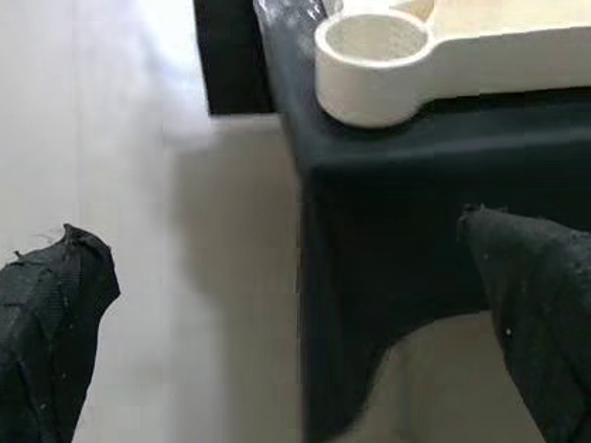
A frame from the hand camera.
<question>How far back from the lens is the surface at 347,115 (inches)?</question>
<answer>Approximately 13 in.</answer>
<question>I want to know how far the surface at 14,268 is from the camera. Answer in inches.</question>
<answer>Approximately 3 in.</answer>
<question>The surface at 337,231 farther than the surface at 529,285 by (inches)?</question>
<answer>Approximately 10 in.</answer>
<question>Depth estimate for the surface at 437,88, please. Answer in inches.</question>
<answer>Approximately 13 in.</answer>
<question>Which one's further back, the surface at 422,58 or the surface at 91,273?</question>
<answer>The surface at 422,58.</answer>
